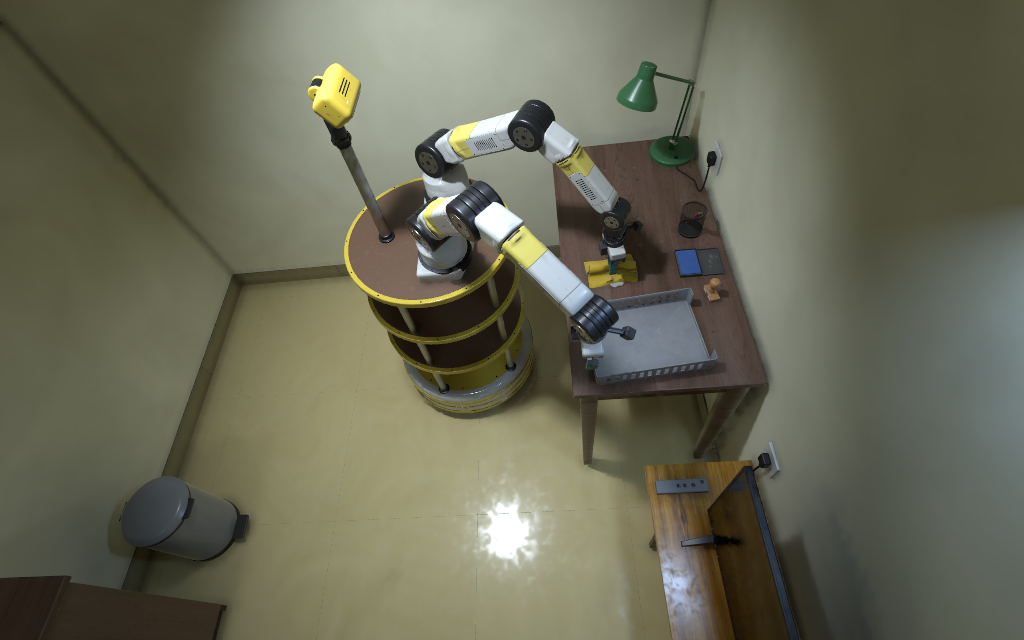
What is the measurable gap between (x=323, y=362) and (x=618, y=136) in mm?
1752

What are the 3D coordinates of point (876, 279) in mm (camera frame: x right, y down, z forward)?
(671, -75, 952)

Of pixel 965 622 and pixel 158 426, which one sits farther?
pixel 158 426

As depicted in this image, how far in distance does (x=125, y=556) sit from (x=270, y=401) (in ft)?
2.606

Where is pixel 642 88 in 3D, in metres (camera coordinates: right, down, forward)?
(0.411, -0.728, 1.627)

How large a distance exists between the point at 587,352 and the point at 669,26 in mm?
1311

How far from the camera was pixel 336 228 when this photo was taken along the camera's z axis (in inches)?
101.50

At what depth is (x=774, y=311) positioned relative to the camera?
1409 millimetres

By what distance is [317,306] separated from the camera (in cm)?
279.2

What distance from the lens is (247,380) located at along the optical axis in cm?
258.4

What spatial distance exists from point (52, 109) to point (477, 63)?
5.110 feet

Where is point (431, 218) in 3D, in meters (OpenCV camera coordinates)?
(-0.202, -0.255, 1.299)

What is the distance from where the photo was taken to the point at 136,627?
5.179 feet

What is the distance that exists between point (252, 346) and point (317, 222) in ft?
2.461

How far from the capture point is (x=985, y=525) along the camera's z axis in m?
0.745

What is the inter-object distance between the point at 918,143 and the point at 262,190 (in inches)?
93.69

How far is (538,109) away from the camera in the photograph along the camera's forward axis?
4.430ft

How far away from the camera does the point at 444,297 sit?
62.80 inches

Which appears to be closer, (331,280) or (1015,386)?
(1015,386)

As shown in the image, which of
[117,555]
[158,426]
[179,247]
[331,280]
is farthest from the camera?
[331,280]

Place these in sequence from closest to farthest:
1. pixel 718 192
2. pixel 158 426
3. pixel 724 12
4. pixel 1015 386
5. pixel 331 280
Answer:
pixel 1015 386
pixel 724 12
pixel 718 192
pixel 158 426
pixel 331 280

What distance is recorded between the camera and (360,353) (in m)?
2.594

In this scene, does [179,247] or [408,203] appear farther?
[179,247]
